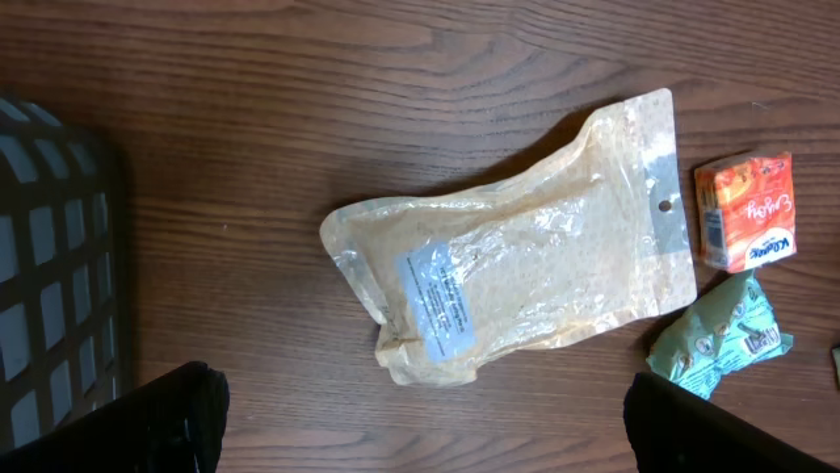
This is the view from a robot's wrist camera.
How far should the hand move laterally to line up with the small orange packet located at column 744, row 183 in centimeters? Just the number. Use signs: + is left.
-21.3
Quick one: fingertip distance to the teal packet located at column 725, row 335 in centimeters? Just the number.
29.4
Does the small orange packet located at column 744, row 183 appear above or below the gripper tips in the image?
Above
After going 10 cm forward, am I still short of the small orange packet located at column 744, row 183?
Yes
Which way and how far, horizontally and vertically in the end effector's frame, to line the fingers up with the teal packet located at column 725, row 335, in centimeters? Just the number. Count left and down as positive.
(-21.2, 11.9)
